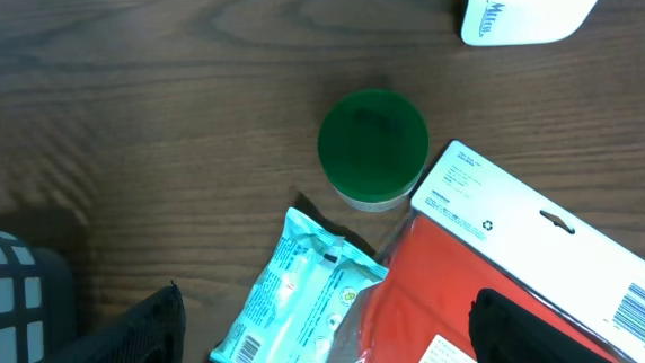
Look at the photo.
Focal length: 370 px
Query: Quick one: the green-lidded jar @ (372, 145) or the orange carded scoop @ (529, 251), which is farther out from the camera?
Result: the orange carded scoop
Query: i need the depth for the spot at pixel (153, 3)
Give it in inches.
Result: 13.9in
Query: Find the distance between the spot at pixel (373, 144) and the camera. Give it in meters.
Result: 0.213m
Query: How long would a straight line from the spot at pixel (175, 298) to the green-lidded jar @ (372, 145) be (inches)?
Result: 5.7in
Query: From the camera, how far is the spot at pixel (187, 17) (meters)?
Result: 0.345m
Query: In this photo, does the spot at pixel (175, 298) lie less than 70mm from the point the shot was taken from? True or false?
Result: false
